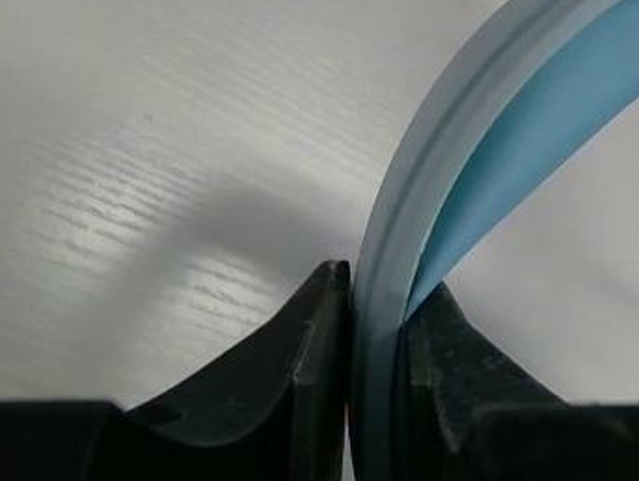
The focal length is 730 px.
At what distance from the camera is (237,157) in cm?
23.2

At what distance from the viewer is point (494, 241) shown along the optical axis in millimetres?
279

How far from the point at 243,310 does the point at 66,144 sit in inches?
2.68

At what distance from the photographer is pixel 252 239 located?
0.229 m

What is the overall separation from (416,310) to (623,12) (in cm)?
5.6

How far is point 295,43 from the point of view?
0.822 ft

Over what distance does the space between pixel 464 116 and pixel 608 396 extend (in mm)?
228

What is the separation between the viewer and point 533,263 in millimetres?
287

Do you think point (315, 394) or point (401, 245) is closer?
point (315, 394)

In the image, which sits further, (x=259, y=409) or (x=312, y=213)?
(x=312, y=213)

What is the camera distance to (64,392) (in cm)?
19.6

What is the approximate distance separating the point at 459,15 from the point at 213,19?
0.110 metres

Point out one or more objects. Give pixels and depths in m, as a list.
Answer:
- headphones (589, 19): 0.103 m

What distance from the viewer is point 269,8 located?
0.813ft

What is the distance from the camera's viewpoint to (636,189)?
1.086 ft

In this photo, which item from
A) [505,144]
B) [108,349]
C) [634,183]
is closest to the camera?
[505,144]

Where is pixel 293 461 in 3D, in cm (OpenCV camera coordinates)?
(-0.2, 2.2, 7.6)

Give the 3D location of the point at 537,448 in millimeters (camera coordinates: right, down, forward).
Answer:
(10, 9, 32)
